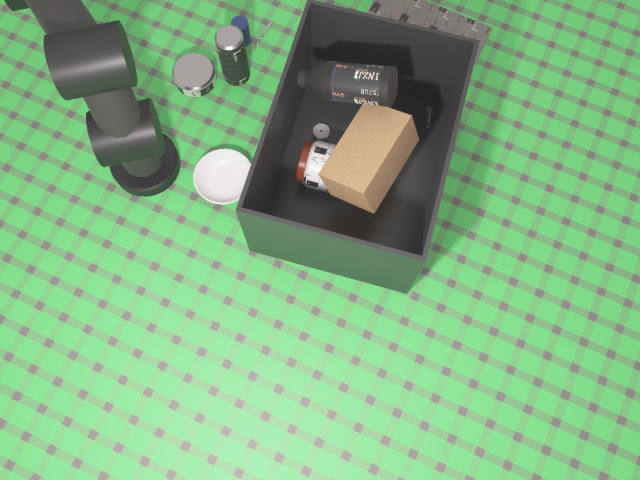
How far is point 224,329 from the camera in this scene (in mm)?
1168

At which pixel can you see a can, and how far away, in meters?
(232, 55), 1.207 meters

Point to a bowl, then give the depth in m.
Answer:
[221, 176], 1.251 m

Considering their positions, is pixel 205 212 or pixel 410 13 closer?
pixel 205 212

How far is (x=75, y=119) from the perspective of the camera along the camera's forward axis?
1.291 metres

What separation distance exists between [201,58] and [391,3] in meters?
0.411

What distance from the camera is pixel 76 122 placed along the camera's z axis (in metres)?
1.289

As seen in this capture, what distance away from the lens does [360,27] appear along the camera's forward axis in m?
1.138

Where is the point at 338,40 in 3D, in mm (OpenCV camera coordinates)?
(34, -364, 1193)

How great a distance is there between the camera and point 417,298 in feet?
3.891

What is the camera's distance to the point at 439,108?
1.298m

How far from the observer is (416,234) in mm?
1219

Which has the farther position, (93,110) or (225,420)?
(225,420)

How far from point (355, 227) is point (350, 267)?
121 mm

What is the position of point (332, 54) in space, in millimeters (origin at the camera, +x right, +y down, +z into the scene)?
(24, -352, 1241)

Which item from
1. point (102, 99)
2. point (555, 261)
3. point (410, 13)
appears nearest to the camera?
point (102, 99)

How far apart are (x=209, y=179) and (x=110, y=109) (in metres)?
0.272

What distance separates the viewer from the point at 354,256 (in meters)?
1.056

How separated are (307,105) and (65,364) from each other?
2.171 ft
